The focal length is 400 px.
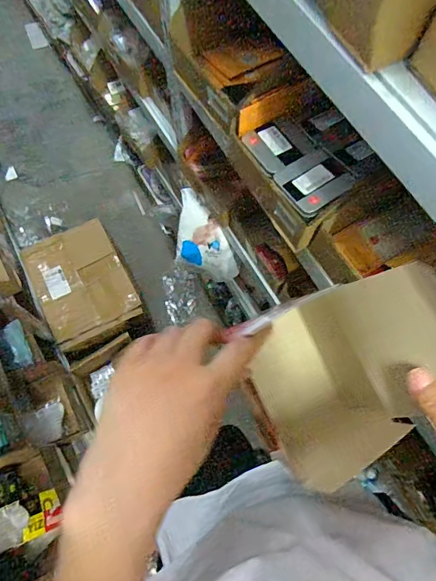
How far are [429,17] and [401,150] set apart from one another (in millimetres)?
98

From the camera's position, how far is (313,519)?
0.39 metres

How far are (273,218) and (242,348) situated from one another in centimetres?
35.1

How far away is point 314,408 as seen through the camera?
44.6 cm

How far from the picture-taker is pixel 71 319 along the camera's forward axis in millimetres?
1576

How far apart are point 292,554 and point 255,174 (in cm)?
47.0

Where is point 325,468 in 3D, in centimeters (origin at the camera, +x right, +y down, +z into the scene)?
(11.5, 19.1, 43.3)

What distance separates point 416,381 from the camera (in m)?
0.31

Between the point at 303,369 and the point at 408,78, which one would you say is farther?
the point at 303,369

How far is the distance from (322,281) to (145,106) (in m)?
0.78

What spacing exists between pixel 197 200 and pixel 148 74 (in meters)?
0.35

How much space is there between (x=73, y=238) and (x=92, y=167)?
35.11 inches

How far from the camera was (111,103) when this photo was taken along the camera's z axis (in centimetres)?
147.8

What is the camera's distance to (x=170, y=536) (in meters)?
0.53

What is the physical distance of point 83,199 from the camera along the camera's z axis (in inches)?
90.25

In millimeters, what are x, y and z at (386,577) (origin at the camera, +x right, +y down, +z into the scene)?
(129, 220, 312)

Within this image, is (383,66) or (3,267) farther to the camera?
(3,267)

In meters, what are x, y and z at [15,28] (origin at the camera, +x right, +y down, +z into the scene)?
(-1.077, -1.393, 2.091)

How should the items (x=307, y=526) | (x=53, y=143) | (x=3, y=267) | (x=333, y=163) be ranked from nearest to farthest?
(x=307, y=526)
(x=333, y=163)
(x=3, y=267)
(x=53, y=143)

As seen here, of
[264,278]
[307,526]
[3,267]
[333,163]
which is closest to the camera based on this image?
[307,526]

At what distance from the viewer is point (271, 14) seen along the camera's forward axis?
41.7cm

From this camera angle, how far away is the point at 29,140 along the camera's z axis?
2074 mm

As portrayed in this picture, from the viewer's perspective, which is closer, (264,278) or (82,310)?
(264,278)
